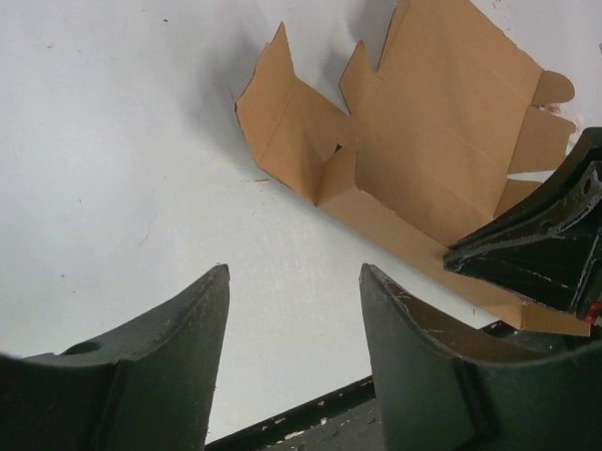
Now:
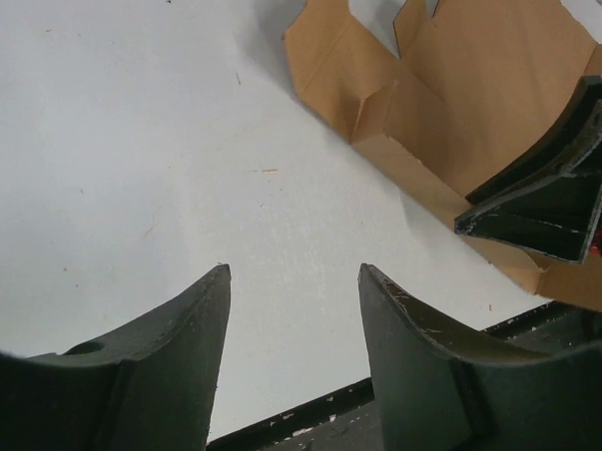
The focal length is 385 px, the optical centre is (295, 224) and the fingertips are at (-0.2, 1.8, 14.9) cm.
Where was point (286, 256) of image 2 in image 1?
[277, 263]
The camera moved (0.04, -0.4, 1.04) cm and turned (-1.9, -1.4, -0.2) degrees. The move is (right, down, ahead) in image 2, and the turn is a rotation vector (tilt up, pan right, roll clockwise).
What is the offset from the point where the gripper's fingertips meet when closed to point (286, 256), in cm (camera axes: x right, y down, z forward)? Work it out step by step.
In image 1: (277, 263)
Lens distortion: small
With the camera's turn undone = (277, 263) rotated by (1.9, 1.4, 0.2) degrees = (286, 250)
Parallax in y = 250 - 256 = -6 px, too small to triangulate
Depth by eye ≈ 27.1 cm
Right of the camera = (x - centre x) · depth / focal length = (286 - 295) · 27.1 / 385 = -0.6 cm
Down from the camera = (y - centre y) · depth / focal length = (256 - 224) · 27.1 / 385 = 2.3 cm
From the fingertips = (right, down, depth) - fingertips = (-0.6, 2.3, 27.1) - (-0.2, 1.8, 14.9) = (-0.4, 0.5, 12.2) cm
Between the fingers? no
